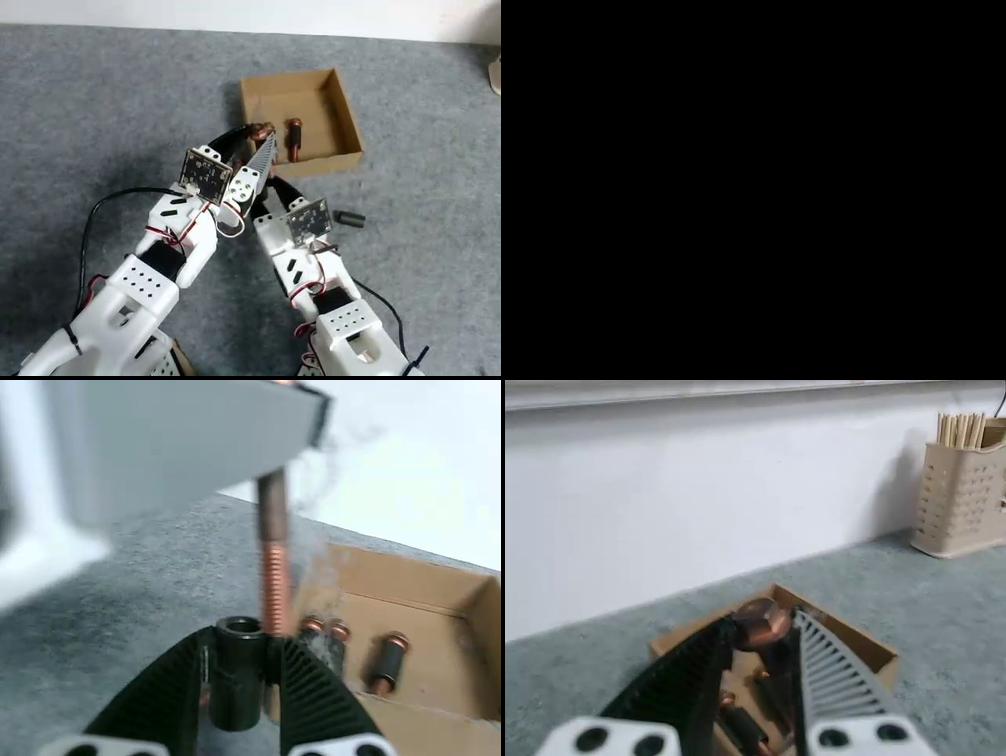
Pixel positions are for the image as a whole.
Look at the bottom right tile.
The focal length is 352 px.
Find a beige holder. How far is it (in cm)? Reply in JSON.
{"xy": [967, 482], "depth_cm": 50.6}
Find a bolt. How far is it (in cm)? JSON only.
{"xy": [757, 625], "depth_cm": 11.1}
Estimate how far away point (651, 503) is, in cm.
42.0
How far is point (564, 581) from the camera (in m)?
0.408
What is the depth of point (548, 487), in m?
0.364
